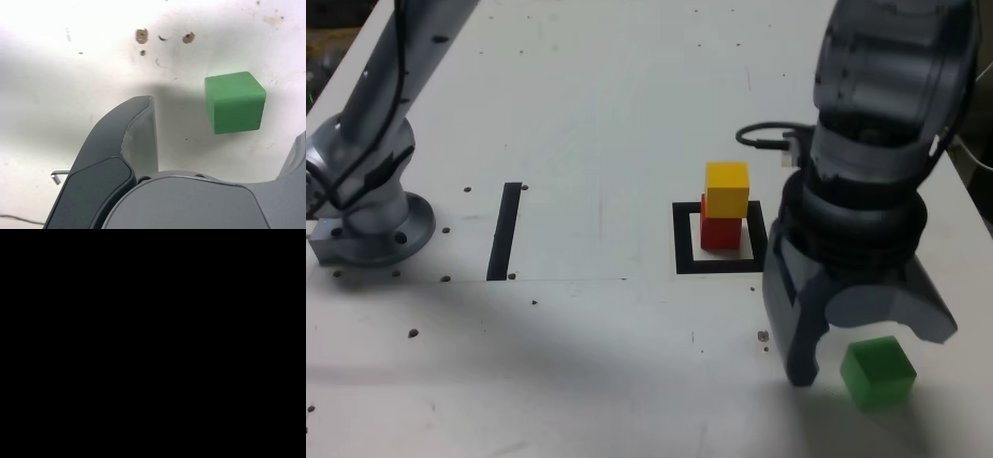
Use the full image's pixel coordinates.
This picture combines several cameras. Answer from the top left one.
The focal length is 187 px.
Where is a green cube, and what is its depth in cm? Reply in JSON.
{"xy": [235, 102], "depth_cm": 15.0}
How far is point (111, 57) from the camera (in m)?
0.17
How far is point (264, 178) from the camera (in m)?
0.27
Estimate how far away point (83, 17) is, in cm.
15.2
